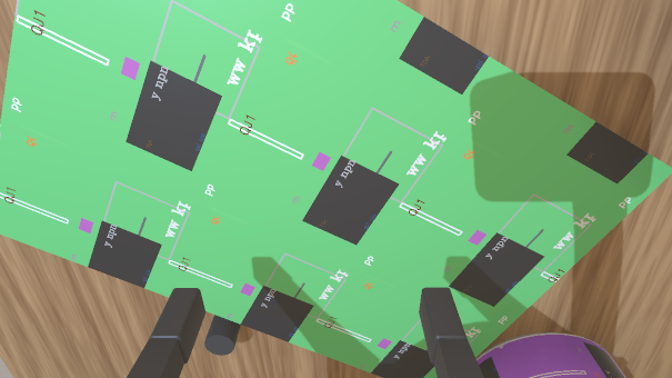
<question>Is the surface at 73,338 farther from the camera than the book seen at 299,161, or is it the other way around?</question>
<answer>The surface at 73,338 is more distant.</answer>
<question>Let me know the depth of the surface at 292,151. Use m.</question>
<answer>I'd say 0.152 m.</answer>
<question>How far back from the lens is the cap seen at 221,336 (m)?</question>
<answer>Depth: 0.192 m.</answer>
